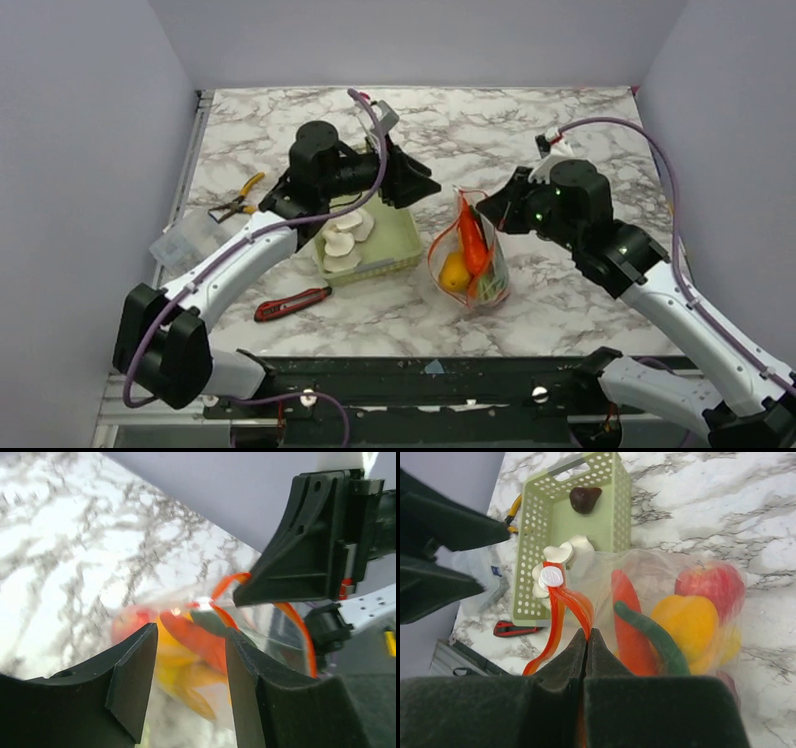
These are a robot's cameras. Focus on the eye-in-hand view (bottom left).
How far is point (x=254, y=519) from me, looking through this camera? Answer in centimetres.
About 70.7 centimetres.
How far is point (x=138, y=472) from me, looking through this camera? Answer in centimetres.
About 71.4 centimetres.
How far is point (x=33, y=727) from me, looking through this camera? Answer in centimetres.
About 4.6 centimetres.
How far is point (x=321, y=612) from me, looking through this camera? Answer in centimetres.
About 47.0 centimetres.
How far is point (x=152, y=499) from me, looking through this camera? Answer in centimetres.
About 66.3 centimetres.
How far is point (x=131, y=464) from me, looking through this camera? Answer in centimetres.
About 70.4 centimetres.
